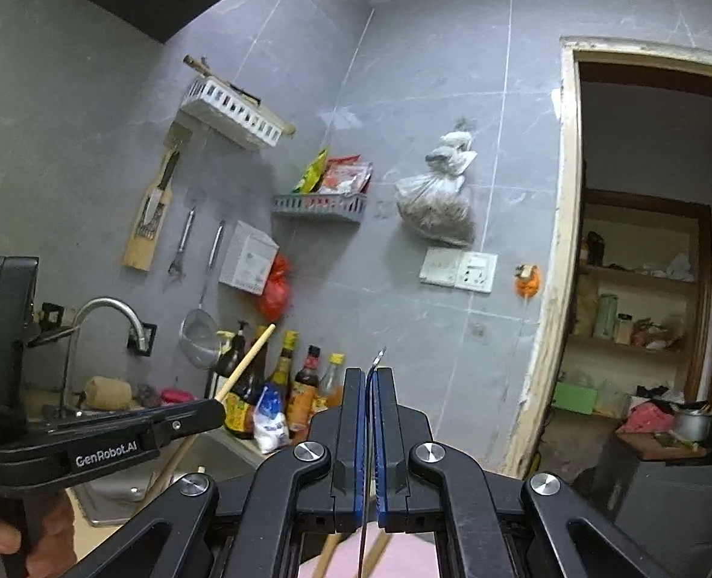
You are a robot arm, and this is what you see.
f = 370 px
<question>Along the viewing direction, how far away is the spot at 521,441? A rough figure will do.</question>
<answer>It's about 67 centimetres away.</answer>
<question>Quick one: depth of the spot at 245,175? A rough figure will do.</question>
<answer>I'd estimate 94 centimetres.</answer>
<question>Is the spot at 70,405 or is the spot at 595,402 the farther one from the camera?</question>
<answer>My answer is the spot at 595,402.</answer>
<question>The spot at 245,175 is how far from the spot at 619,237? A rough figure will do.</question>
<answer>About 194 centimetres apart.</answer>
<question>Say the depth of the spot at 619,237. A rough figure will do.</question>
<answer>It's 170 centimetres away.</answer>
<question>Distance between the spot at 398,391 and the spot at 119,114 please
A rough figure will do.</question>
<answer>Best guess: 89 centimetres.</answer>
